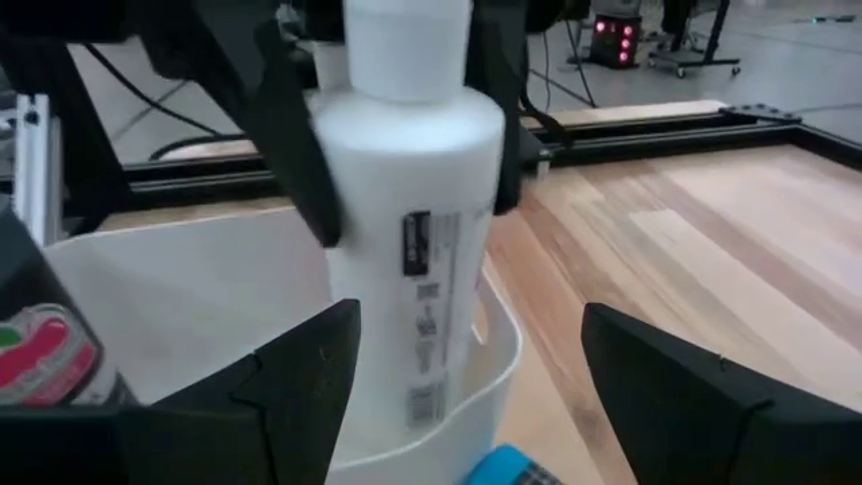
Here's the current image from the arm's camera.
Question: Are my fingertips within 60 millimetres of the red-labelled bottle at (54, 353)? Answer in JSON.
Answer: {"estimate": false}

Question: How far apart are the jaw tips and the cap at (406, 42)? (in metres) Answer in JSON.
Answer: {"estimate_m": 0.065}

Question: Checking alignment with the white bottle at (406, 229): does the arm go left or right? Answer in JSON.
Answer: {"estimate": "left"}

